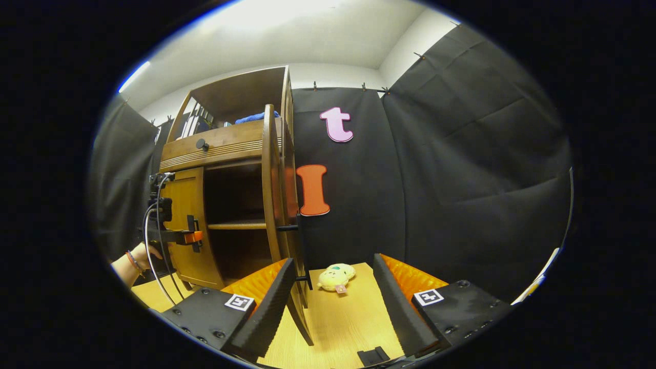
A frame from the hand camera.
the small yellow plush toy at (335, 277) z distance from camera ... 60 cm
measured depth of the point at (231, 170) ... 52 cm
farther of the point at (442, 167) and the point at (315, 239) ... the point at (315, 239)
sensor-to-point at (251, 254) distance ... 74 cm
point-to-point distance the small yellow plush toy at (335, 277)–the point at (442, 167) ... 78 cm
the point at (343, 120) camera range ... 103 cm
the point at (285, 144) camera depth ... 54 cm
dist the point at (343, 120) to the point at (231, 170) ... 82 cm
